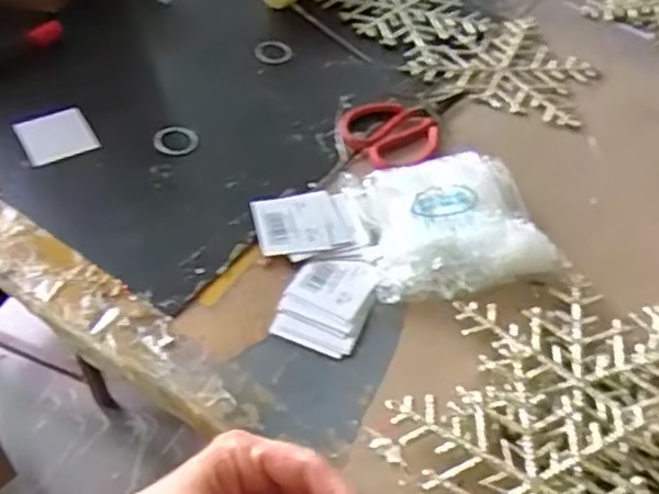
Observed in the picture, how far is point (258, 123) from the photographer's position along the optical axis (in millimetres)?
628

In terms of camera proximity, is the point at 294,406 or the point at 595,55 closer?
the point at 294,406

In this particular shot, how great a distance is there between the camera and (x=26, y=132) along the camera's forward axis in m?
0.597

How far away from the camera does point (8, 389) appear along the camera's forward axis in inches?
48.18

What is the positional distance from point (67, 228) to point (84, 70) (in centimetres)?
22.9

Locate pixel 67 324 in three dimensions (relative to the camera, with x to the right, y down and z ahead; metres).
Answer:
(-0.178, 0.053, 0.483)

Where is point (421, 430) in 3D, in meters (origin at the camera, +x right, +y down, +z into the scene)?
(0.056, 0.112, 0.428)

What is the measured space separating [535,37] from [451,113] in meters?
0.165

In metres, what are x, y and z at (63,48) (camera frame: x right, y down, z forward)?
(-0.250, -0.185, 0.690)

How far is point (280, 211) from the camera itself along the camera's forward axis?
0.555 m

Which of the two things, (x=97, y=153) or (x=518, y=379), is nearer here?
(x=518, y=379)

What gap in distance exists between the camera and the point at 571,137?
65.4 cm

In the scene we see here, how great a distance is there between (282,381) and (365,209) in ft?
0.515

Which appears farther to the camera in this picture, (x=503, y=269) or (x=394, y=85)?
(x=394, y=85)

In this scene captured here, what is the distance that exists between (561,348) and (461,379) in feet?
0.253

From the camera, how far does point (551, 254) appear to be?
0.525 meters

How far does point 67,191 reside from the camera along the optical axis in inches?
22.35

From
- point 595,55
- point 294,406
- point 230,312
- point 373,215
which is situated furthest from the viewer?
point 595,55

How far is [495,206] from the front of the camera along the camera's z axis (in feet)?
1.774

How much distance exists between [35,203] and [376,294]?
0.270 metres

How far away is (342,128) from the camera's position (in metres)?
0.624

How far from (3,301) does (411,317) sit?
0.914 metres

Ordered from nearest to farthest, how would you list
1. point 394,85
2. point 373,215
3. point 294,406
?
point 294,406 < point 373,215 < point 394,85
